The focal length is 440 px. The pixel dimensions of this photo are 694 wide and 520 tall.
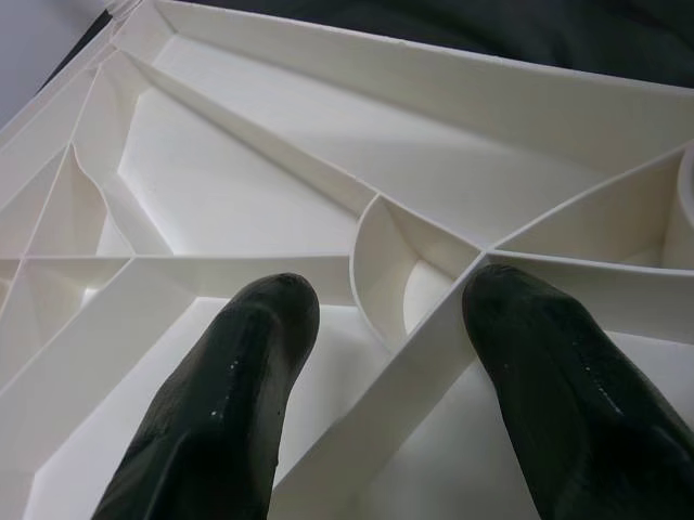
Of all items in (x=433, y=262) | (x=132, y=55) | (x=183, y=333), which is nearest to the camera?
(x=433, y=262)

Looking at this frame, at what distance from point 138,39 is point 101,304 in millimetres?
206

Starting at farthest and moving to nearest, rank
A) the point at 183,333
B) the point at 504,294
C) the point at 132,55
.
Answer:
the point at 132,55 > the point at 183,333 > the point at 504,294

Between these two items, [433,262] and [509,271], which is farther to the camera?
[433,262]

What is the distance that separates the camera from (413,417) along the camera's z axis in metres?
0.108

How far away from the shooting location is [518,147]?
0.134 m

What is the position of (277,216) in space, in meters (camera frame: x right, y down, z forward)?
(-0.029, -0.017, 0.174)

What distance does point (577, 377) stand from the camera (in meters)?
0.061

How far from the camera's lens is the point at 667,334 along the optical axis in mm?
92

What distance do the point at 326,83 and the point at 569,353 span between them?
0.527 ft

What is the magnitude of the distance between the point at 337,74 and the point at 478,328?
13.2 cm

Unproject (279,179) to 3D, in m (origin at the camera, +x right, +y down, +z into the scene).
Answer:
(-0.030, -0.033, 0.185)

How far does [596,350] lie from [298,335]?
0.053 m

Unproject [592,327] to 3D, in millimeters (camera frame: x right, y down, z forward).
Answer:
(37, 10, 67)

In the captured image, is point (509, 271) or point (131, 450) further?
point (509, 271)

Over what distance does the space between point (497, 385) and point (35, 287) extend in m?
0.192

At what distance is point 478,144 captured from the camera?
5.64 inches

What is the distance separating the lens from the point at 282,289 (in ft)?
0.287

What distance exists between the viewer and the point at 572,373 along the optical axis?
6.1 centimetres

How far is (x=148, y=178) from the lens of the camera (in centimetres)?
24.2

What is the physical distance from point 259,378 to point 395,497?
0.062 m

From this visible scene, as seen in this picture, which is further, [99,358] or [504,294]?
[99,358]

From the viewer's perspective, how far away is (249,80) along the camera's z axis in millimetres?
232
